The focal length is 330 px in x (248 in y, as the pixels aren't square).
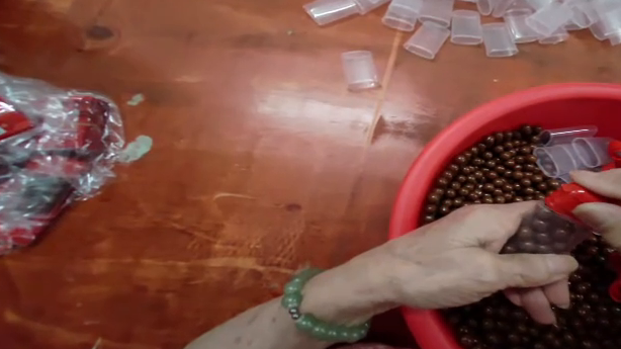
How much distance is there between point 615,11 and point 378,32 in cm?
29.3

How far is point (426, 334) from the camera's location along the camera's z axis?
20.5 centimetres

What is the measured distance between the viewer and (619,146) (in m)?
0.212

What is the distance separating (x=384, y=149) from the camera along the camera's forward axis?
341 millimetres

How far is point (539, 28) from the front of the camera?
1.000 feet

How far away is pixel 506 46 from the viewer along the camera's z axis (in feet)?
1.043

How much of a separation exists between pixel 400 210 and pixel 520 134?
0.524 feet

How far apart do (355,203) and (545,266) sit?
0.692 ft

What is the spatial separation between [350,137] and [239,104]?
0.410ft

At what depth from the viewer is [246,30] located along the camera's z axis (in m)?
0.389

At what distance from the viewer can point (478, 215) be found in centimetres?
15.7

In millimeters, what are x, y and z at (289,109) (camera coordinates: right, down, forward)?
(-20, -93, 368)

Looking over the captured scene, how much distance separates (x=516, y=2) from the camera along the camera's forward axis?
0.316 meters

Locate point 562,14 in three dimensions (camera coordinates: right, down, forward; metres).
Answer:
(0.288, -0.253, 0.295)

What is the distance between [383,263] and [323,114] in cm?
24.4

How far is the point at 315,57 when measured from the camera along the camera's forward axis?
37.3 centimetres

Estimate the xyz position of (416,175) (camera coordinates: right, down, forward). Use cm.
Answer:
(7.2, 0.2, 22.1)

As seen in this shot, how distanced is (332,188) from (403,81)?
0.175m
